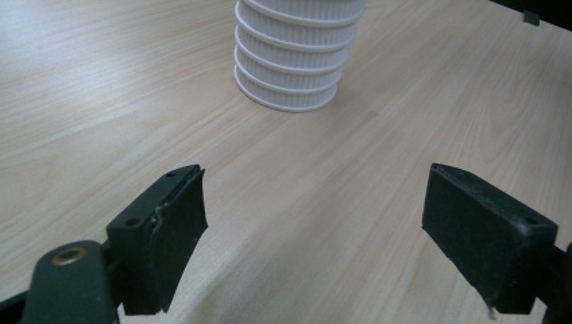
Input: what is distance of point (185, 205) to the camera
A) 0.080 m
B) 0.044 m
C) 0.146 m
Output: A
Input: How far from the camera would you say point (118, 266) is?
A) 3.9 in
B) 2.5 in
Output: B
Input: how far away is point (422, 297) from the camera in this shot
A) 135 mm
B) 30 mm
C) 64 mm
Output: A
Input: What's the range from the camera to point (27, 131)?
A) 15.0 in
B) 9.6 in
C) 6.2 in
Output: C
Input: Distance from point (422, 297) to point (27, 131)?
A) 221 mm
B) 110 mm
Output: A
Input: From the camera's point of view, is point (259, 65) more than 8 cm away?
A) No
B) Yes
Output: B
